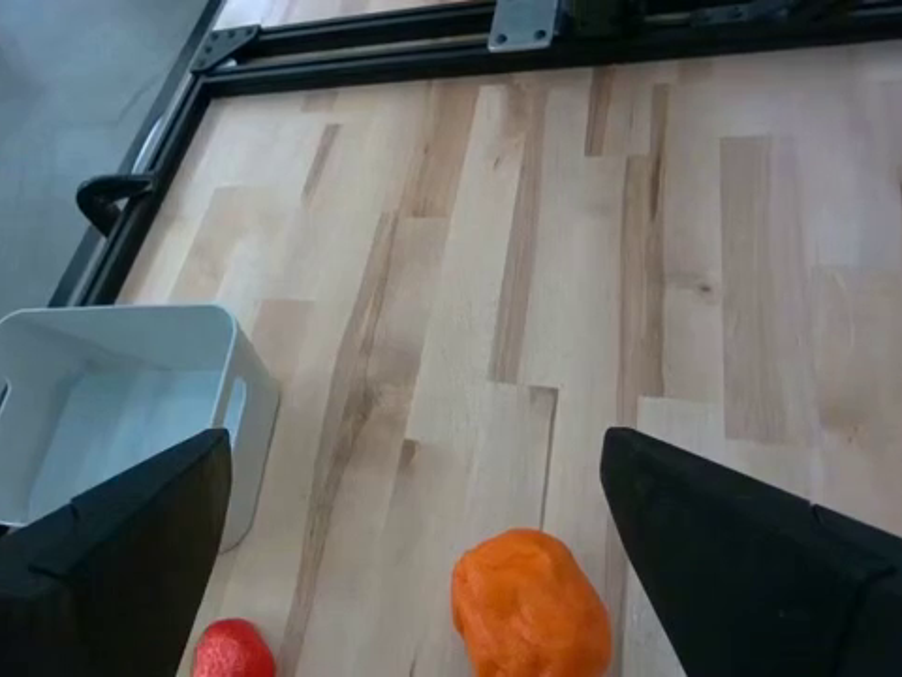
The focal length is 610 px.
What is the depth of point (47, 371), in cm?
45.0
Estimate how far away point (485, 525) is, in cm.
33.7
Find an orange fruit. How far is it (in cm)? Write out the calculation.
Pixel: (528, 602)
Opposite edges: (451, 601), (602, 601)
Apparent size = 602 - 451 = 151 px
Actual size ≈ 6.4 cm
Distance from the camera = focal length * actual size / apparent size = 610 * 6.4 / 151 = 25.9 cm
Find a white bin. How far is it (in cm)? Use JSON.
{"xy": [96, 424], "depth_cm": 44.8}
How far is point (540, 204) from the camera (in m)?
0.43
